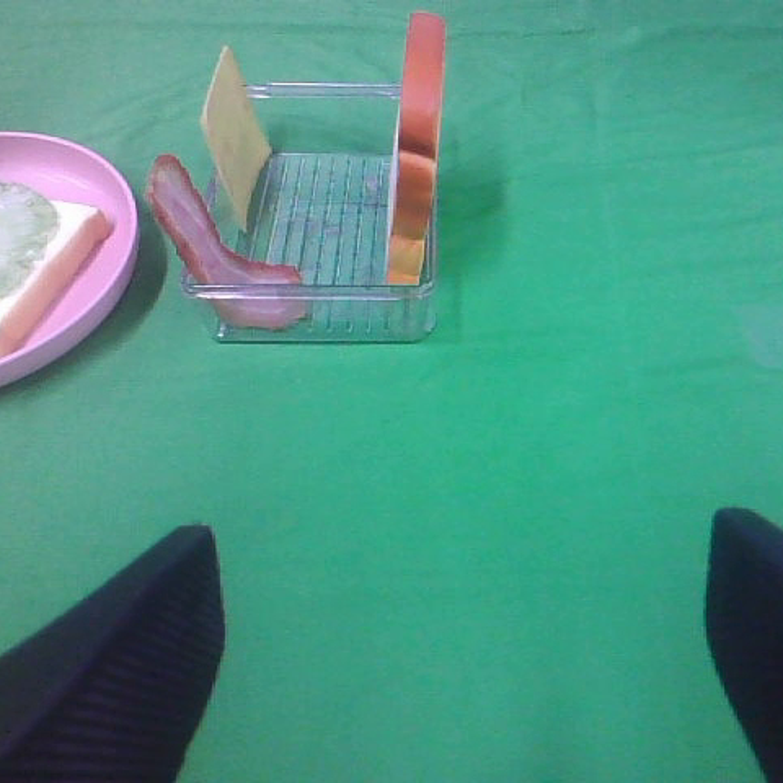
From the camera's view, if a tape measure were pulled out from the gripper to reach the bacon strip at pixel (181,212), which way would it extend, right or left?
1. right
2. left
2. left

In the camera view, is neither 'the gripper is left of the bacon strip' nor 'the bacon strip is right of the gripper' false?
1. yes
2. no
2. no

